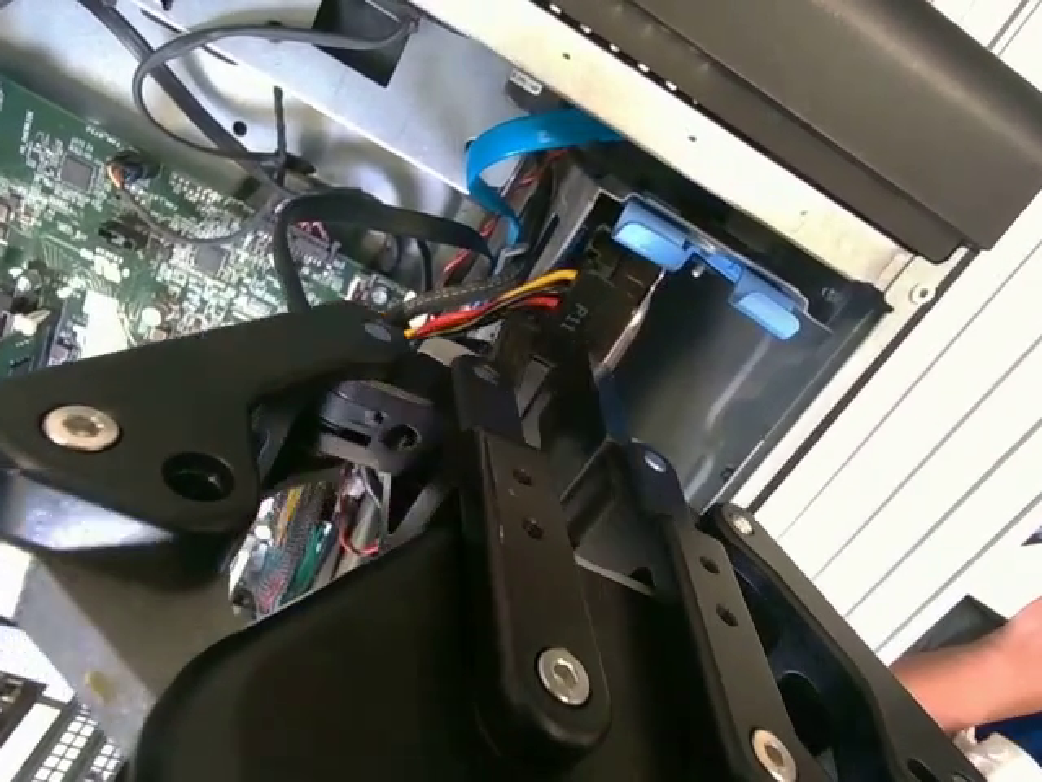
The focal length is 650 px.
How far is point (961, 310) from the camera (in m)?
0.31
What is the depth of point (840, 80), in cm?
11.8
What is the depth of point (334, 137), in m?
0.27
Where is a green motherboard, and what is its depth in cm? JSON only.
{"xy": [91, 285], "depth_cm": 28.7}
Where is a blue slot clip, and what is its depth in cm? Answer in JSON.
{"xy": [645, 232], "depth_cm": 13.9}
